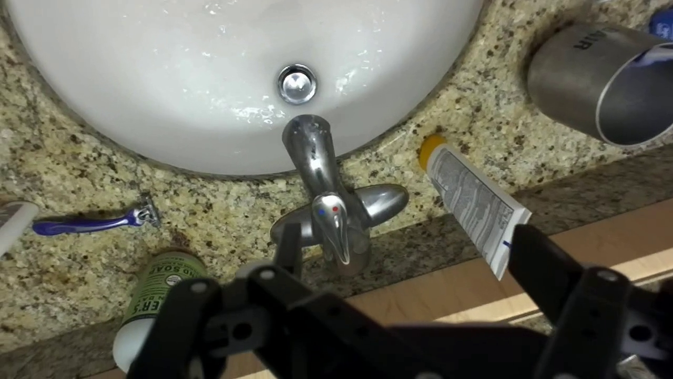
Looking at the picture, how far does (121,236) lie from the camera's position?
16.24 inches

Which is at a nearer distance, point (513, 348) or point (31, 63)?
point (513, 348)

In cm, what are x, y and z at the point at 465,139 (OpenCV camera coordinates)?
(13.5, -5.5, 40.5)

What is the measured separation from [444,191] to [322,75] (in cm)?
16.2

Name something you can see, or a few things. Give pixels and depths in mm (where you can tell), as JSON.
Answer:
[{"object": "green soap bottle", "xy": [168, 284]}, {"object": "toothpaste tube", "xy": [473, 205], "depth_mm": 313}, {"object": "metal cup", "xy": [573, 78], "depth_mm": 311}, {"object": "razor", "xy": [89, 225], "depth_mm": 379}]

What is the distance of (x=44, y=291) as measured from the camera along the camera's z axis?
1.438 ft

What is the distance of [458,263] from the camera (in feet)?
1.285

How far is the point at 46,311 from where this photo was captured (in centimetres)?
45.4

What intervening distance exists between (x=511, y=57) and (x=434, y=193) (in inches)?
6.18

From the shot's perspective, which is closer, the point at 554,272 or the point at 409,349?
the point at 409,349

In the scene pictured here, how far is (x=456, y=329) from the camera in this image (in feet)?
0.314

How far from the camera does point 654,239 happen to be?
36.7 cm

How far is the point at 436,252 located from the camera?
0.410 m

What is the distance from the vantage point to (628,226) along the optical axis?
385mm

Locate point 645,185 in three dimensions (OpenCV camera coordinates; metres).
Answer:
(0.333, -0.007, 0.417)

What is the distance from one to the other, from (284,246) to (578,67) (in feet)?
0.985

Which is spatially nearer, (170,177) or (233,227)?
(170,177)

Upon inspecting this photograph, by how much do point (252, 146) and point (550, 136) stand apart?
0.320m
